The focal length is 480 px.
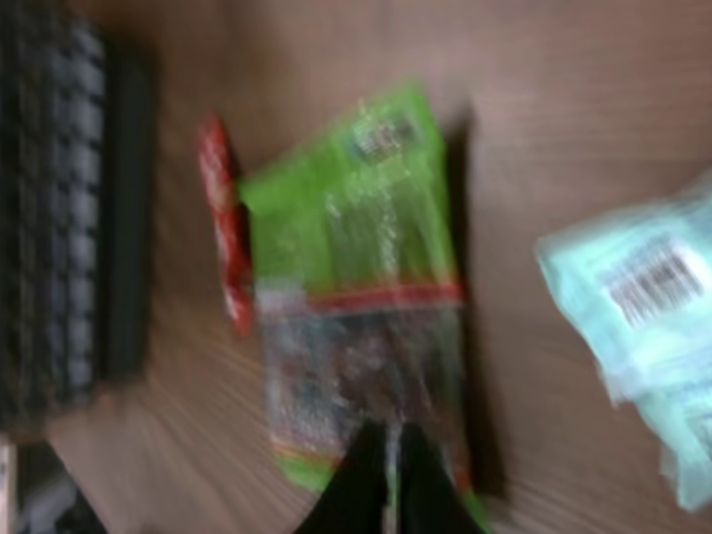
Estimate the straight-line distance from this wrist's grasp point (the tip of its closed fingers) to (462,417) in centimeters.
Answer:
11.1

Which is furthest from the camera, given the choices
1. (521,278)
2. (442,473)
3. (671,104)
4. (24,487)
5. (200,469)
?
(24,487)

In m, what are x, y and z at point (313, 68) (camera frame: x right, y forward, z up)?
(-0.023, 0.266, 0.109)

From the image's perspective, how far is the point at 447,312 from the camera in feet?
0.632

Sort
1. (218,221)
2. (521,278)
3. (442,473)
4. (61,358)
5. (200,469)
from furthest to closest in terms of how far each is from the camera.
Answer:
(61,358) > (200,469) > (218,221) > (521,278) > (442,473)

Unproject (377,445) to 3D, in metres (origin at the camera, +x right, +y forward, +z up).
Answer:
(0.004, 0.081, -0.030)

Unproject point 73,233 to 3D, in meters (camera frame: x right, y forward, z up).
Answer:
(-0.231, 0.411, 0.027)

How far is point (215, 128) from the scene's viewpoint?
1.113ft

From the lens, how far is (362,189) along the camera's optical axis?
0.218 metres

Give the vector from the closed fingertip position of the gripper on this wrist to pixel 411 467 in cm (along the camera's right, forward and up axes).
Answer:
(0.1, -2.3, 0.5)

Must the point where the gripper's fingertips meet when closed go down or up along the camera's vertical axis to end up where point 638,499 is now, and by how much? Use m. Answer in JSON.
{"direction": "down", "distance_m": 0.041}

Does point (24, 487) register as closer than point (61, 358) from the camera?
No

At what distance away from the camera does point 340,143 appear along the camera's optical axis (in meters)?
0.219

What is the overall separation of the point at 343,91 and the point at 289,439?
0.186 metres

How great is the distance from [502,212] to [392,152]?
5.4cm

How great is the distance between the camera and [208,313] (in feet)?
1.192

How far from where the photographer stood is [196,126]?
36.9 cm

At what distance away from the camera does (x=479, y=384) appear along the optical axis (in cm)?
19.3

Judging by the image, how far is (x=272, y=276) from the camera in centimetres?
26.3

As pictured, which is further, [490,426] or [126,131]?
[126,131]

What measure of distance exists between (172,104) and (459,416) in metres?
0.339

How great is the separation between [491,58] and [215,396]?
0.293 metres

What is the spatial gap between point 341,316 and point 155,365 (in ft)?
0.934

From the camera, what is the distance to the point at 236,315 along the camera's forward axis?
29.9 cm

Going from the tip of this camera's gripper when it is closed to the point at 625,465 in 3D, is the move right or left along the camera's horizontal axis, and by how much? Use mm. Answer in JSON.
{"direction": "right", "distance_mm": 82}

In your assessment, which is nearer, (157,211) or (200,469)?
(200,469)
